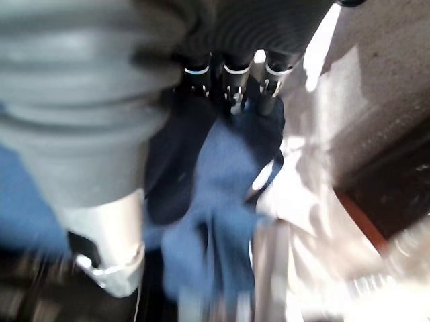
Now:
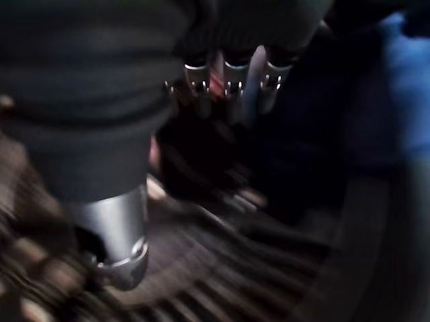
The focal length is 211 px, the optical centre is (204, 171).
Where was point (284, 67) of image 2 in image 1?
on the gripper
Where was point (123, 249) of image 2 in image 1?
on the gripper
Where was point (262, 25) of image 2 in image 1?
on the gripper
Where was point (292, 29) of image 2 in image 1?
on the gripper
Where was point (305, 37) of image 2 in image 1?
on the gripper
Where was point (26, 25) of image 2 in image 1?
on the gripper
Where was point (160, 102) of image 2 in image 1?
on the gripper
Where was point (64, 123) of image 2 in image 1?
on the gripper
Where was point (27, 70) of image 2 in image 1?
on the gripper
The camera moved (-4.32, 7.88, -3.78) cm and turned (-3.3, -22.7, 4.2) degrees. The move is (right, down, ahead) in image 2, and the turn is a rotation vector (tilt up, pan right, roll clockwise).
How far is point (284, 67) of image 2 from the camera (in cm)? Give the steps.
Same point in image 1: it moves with the camera, so can't triangulate
Depth by eye: about 10.8 cm
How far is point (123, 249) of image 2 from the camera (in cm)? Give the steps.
Same point in image 1: it moves with the camera, so can't triangulate
Depth by eye: about 8.2 cm
